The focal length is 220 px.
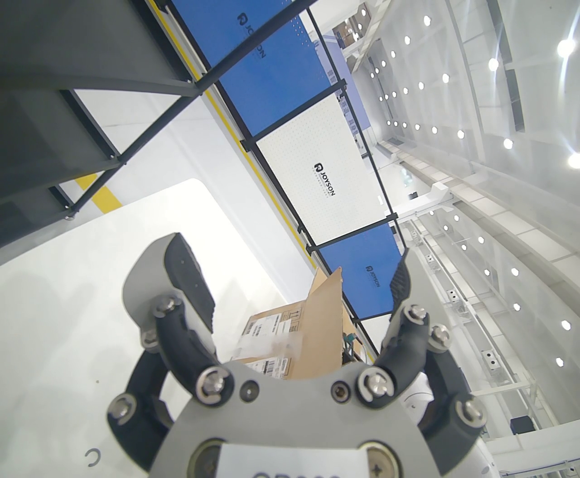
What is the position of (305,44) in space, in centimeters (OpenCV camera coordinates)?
(8.8, -174.8, 185.5)

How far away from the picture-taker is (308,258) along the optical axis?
115.72 inches

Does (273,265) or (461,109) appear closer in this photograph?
(273,265)

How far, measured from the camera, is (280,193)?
2.689 m

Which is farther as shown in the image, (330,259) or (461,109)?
(461,109)

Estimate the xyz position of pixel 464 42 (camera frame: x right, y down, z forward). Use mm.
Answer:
(3039, -3553, 3471)

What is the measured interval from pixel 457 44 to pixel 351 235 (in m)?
4.172

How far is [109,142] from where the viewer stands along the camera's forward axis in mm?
603

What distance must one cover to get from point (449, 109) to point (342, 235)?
14.100 feet

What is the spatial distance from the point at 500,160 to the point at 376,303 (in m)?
3.915

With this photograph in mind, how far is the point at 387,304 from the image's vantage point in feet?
11.098

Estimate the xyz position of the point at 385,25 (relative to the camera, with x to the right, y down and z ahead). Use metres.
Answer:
(2.107, -5.028, 4.700)

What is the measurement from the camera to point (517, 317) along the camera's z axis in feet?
15.088

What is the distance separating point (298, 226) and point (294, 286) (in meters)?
0.908

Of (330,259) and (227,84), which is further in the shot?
(330,259)

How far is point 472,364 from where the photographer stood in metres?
4.728

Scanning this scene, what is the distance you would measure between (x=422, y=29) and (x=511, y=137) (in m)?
2.784

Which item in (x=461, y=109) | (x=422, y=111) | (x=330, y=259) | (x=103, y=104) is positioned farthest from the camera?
(x=422, y=111)

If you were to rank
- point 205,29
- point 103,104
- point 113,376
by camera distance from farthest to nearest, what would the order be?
point 205,29 → point 103,104 → point 113,376

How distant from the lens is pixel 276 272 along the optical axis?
2080 millimetres

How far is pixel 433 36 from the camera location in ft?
12.698

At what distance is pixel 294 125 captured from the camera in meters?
2.238

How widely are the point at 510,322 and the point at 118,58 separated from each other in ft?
24.315
